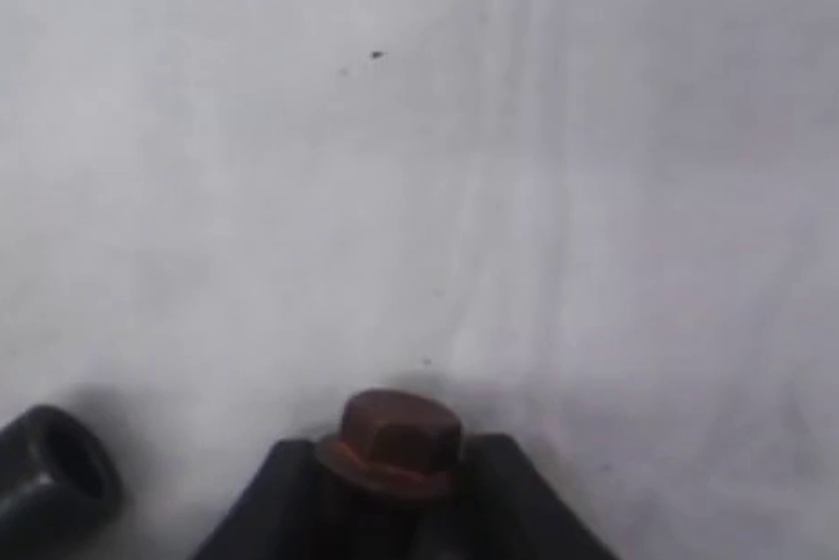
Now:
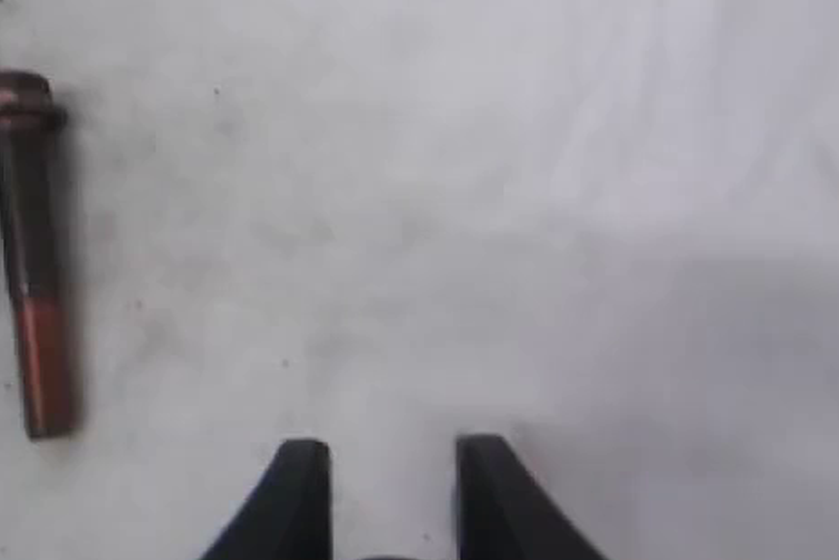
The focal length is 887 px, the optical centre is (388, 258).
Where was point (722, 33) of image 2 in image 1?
[646, 196]
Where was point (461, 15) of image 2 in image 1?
[253, 218]
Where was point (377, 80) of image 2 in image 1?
[140, 339]
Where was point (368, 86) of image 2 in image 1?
[127, 349]
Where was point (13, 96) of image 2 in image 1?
out of view
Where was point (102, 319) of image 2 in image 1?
out of view
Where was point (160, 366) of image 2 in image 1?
out of view
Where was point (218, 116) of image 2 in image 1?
out of view
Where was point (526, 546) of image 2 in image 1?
on the gripper
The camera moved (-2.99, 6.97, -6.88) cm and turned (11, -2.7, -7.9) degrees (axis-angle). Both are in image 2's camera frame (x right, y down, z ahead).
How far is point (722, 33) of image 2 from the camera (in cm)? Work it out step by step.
Same point in image 1: (646, 196)
Lens distortion: small
Corrected for the turn = (646, 196) rotated by (-11, 2.7, 7.9) degrees = (689, 407)
Shift in y = 407 - 33 = 374 px
Pixels from centre = 407 - 258 = 149 px
Depth = (focal length * move down - pixels from centre * move ahead) / shift = (887 * 6.97 - 149 * (-6.88)) / 374 = (6182.39 - (-1025.12)) / 374 = 7207.51 / 374 = 19.3 cm
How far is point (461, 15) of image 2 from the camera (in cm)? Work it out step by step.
Same point in image 1: (253, 218)
Lens distortion: small
Corrected for the turn = (253, 218) rotated by (-11, 2.7, 7.9) degrees = (290, 373)
Shift in y = 373 - 15 = 358 px
Pixels from centre = 373 - 258 = 115 px
Depth = (focal length * move down - pixels from centre * move ahead) / shift = (887 * 6.97 - 115 * (-6.88)) / 358 = (6182.39 - (-791.2)) / 358 = 6973.59 / 358 = 19.5 cm
